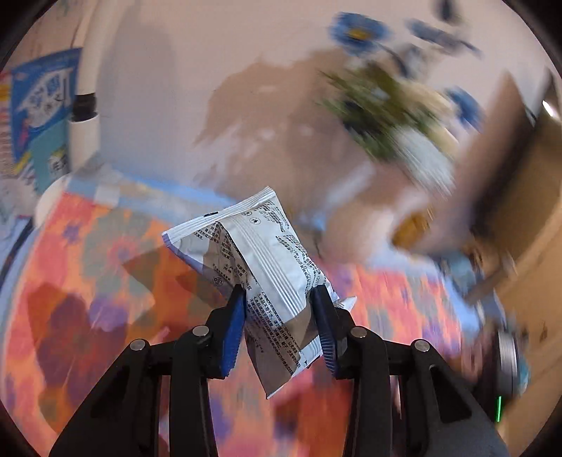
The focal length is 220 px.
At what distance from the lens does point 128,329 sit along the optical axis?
14.4 centimetres

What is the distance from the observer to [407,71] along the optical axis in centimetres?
18.9

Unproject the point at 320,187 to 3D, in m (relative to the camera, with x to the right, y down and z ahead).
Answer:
(0.070, -0.077, 0.347)

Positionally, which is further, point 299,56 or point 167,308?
point 299,56

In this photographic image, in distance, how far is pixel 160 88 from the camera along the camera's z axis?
0.205 metres

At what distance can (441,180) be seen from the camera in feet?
0.645

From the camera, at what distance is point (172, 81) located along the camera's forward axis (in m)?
0.203

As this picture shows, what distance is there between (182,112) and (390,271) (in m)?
0.423

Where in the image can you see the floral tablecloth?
(88,281)

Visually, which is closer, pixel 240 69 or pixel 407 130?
pixel 407 130

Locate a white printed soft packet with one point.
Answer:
(257, 260)

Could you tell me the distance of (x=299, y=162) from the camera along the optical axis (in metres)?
0.314

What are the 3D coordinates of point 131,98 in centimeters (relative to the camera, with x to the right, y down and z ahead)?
(-20.3, -18.7, 20.1)

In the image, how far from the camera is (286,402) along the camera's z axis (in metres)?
0.155

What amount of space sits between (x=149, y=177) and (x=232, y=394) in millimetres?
315

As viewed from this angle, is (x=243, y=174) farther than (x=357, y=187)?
No

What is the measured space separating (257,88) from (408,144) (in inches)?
7.60

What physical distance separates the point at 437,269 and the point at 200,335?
58.3 centimetres

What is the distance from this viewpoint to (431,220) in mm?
433
